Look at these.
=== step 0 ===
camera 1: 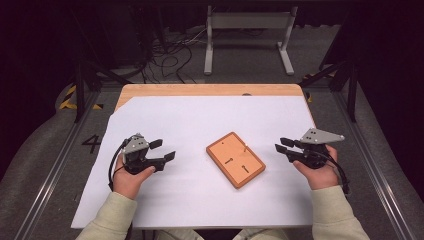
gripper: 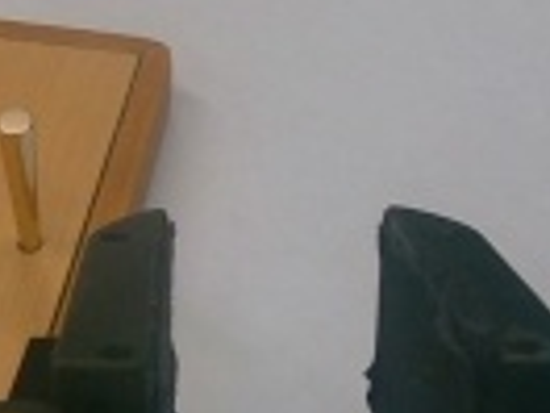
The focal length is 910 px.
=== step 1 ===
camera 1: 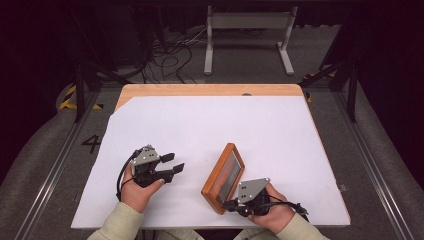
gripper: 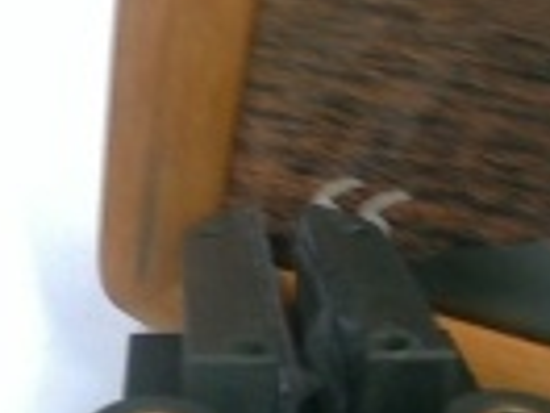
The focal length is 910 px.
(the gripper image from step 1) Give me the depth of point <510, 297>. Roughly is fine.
0.11 m.
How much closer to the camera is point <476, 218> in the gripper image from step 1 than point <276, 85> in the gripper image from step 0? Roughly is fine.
0.19 m.
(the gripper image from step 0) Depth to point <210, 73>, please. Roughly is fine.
0.29 m.
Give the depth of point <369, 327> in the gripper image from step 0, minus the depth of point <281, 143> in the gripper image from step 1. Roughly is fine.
0.13 m.
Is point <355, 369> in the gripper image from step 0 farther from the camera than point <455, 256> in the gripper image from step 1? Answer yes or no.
Yes.
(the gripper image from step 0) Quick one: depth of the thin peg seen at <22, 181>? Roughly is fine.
0.19 m.
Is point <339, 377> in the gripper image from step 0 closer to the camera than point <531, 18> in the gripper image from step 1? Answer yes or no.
No.
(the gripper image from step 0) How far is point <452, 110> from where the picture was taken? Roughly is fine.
0.30 m.
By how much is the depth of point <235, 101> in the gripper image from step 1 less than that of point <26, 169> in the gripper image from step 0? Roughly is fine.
0.09 m.
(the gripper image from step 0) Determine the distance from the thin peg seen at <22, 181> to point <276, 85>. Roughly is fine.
0.12 m.
